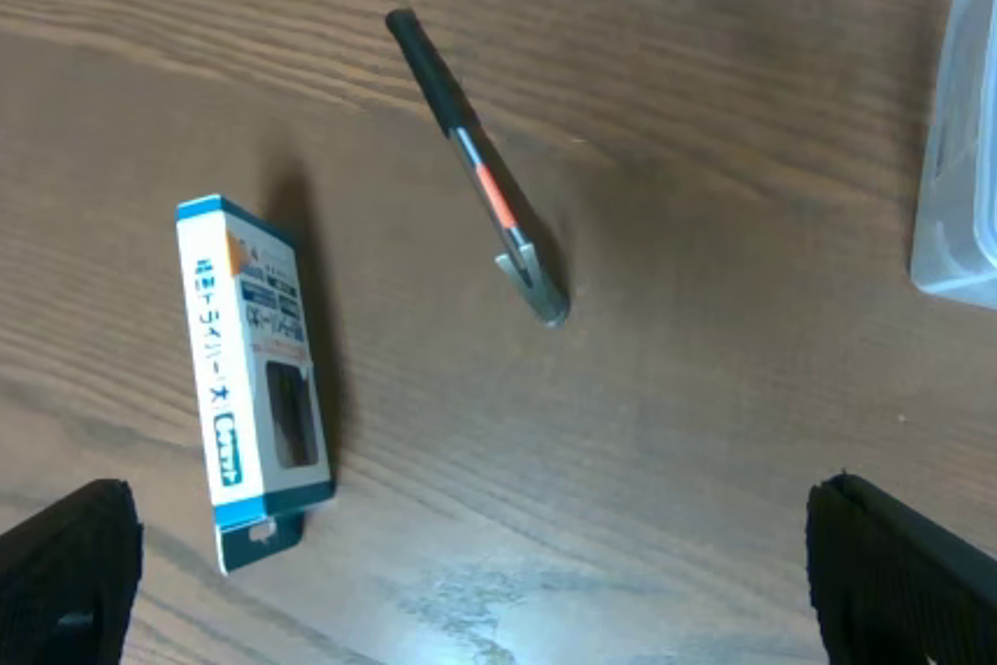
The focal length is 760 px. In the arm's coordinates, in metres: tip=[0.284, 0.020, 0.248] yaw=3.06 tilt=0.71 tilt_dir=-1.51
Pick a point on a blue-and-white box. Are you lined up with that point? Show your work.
Blue-and-white box: pixel (240, 270)
Where the gripper would land, going straight down: (563, 461)
Offset right in the image ≈ -0.131 m
Offset up in the image ≈ 0.078 m
Image right, in the arm's axes = (cos(yaw), sin(yaw)) = (cos(3.06), sin(3.06)) = (-0.997, 0.082)
Image up, in the arm's axes = (-sin(yaw), cos(yaw)) = (-0.082, -0.997)
Move = offset right * image right + offset up * image up = -0.131 * (-0.997, 0.082) + 0.078 * (-0.082, -0.997) = (0.124, -0.089) m
Target = tip + move = (0.284, 0.020) + (0.124, -0.089) = (0.408, -0.069) m
Length of the move = sqrt(0.124^2 + (-0.089)^2) = 0.153 m
Lined up (within 0.02 m)? 0.153 >= 0.02, so no
